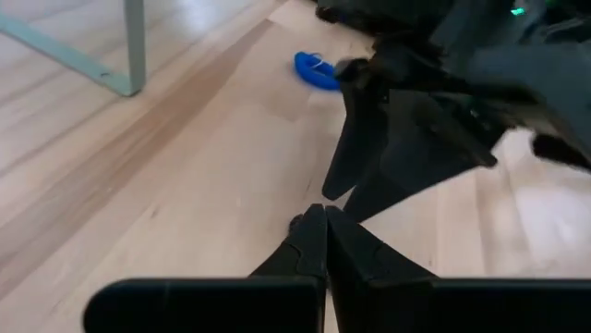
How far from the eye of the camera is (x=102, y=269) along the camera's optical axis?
0.461 feet

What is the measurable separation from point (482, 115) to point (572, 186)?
0.340 m

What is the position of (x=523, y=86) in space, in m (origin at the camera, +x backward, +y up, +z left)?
(-0.086, 0.024, -0.065)

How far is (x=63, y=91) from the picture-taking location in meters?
0.195

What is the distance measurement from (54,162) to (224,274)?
11.4 cm

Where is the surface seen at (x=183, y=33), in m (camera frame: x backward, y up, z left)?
(-0.279, 0.127, 0.108)

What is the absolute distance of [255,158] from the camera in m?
0.215

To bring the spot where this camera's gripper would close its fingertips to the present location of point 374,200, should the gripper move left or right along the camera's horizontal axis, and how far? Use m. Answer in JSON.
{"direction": "right", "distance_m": 0.031}

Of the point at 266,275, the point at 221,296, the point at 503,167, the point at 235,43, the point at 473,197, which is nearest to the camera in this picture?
the point at 221,296

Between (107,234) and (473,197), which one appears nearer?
(107,234)

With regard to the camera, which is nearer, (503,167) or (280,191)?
(280,191)

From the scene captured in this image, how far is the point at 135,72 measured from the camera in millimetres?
201

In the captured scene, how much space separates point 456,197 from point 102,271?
0.874ft

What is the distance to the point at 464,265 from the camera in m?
0.219

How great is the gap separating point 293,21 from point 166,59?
0.186m

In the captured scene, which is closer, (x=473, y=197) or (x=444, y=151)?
(x=444, y=151)

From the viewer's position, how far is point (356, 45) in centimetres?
39.2

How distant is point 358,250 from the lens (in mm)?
71

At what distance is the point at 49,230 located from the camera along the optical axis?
143mm

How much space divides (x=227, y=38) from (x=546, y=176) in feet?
1.285

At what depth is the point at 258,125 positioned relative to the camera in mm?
237

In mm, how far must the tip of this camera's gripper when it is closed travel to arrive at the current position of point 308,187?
106

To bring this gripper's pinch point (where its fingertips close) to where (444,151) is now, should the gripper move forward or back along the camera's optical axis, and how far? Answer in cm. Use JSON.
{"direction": "forward", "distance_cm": 4.0}

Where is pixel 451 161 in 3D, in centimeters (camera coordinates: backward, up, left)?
(-15.2, 0.4, -7.8)

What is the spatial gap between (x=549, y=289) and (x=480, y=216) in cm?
26.2

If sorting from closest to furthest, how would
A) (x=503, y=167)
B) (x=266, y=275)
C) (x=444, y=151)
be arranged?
1. (x=266, y=275)
2. (x=444, y=151)
3. (x=503, y=167)

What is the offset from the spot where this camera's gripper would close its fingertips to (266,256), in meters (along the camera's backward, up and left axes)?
(-0.063, -0.031, 0.028)
